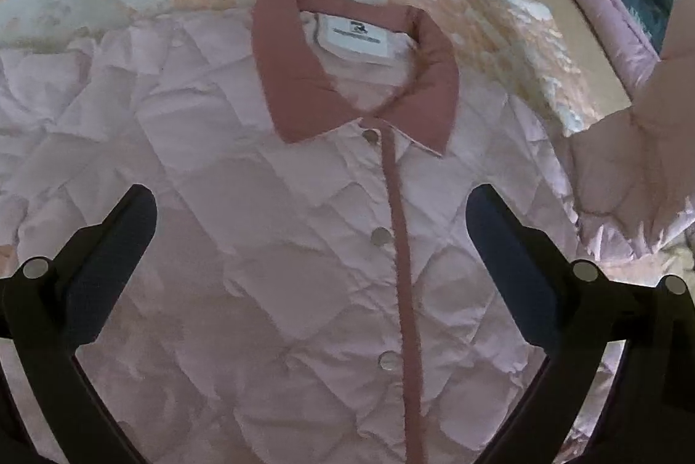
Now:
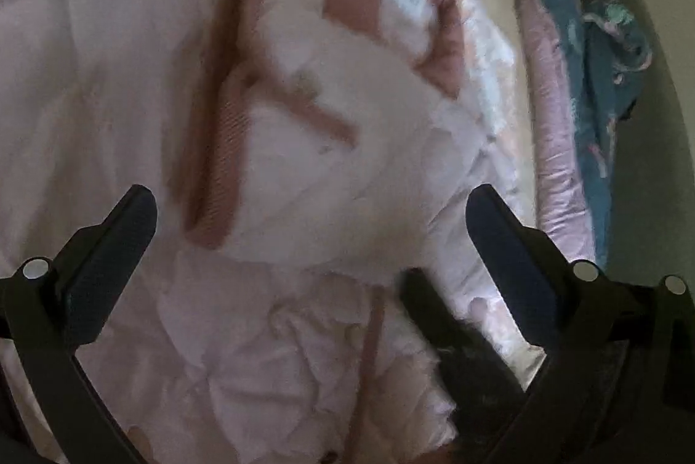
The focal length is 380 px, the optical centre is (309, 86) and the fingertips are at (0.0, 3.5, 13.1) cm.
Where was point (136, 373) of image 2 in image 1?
[166, 406]
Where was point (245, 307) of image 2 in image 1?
[251, 353]
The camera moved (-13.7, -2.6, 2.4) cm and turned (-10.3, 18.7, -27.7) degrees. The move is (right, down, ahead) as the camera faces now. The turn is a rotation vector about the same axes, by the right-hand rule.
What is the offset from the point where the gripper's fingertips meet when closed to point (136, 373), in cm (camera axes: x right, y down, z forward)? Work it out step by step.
Match in image 1: (166, 406)
Lens distortion: too large to triangulate
Estimated depth: about 11.4 cm
Right of the camera: about -7.3 cm
Down from the camera: about 12.2 cm
Offset = (right, down, depth) - fingertips = (-7.3, 12.2, 11.4) - (0.0, 3.5, 13.1) = (-7.3, 8.7, -1.7) cm
Would the fingertips close on that exact spot? no
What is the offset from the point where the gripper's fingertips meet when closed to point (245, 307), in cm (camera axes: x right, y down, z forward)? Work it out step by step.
Match in image 1: (251, 353)
Lens distortion: too large to triangulate
Estimated depth: about 16.8 cm
Right of the camera: about -3.2 cm
Down from the camera: about 11.3 cm
Offset = (right, down, depth) - fingertips = (-3.2, 11.3, 16.8) - (0.0, 3.5, 13.1) = (-3.2, 7.8, 3.7) cm
Would the fingertips close on that exact spot? no
